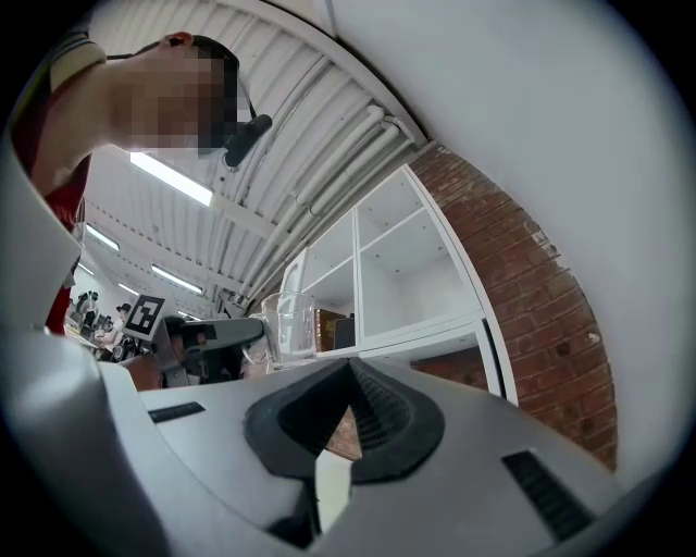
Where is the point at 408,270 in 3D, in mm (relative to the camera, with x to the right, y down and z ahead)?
(241, -27, 644)

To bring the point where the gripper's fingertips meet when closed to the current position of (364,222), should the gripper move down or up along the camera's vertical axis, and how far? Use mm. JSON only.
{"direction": "up", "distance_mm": 299}

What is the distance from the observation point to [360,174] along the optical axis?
1220 millimetres

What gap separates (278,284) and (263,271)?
1.084ft

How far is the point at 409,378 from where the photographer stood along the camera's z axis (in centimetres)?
7.7

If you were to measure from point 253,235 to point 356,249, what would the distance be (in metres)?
2.251

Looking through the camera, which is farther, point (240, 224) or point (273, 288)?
point (273, 288)

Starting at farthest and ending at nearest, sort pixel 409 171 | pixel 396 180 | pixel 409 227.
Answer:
pixel 396 180 → pixel 409 171 → pixel 409 227

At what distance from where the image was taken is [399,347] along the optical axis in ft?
1.038

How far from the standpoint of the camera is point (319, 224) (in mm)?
1629

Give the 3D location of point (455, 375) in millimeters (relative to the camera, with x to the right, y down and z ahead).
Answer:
(345, 322, 431)

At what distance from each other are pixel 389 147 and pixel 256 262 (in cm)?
210.4

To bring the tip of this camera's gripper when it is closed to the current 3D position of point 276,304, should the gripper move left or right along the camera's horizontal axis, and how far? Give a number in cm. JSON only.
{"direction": "left", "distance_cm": 9.3}

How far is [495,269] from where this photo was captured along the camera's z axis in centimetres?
46.6

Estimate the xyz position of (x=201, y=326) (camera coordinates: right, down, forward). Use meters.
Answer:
(-0.181, 0.062, 0.158)

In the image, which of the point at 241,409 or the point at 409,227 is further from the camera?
the point at 409,227

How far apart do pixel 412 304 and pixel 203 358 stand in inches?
24.26

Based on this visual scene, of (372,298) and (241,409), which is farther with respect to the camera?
(372,298)

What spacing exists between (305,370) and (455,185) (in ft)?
3.391

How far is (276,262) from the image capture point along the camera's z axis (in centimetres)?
212.4

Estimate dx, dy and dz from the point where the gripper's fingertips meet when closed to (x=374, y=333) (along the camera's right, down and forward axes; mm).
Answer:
(77, 102, 327)

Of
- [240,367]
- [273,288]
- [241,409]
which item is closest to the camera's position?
[241,409]

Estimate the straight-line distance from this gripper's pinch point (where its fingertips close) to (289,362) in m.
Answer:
0.126

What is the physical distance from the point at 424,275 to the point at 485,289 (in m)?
0.228

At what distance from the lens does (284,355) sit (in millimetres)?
195

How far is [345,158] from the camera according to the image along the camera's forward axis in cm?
116.8

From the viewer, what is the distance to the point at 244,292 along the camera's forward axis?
2.850 m
